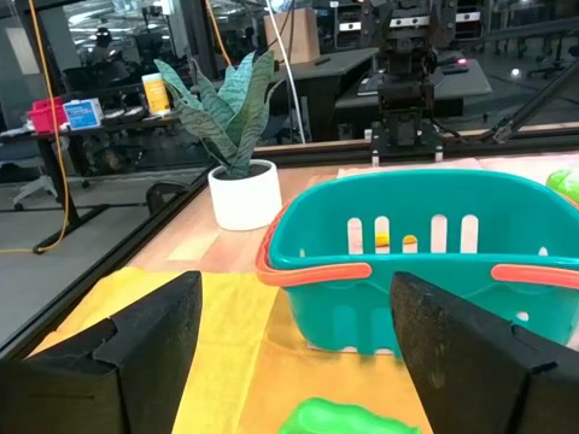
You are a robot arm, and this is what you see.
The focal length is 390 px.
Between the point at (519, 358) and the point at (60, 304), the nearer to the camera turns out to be the point at (519, 358).
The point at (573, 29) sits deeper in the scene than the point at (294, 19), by 74 in.
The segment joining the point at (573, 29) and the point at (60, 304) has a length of 152 in.
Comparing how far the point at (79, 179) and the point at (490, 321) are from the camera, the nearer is the point at (490, 321).
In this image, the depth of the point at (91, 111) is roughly 79 in.
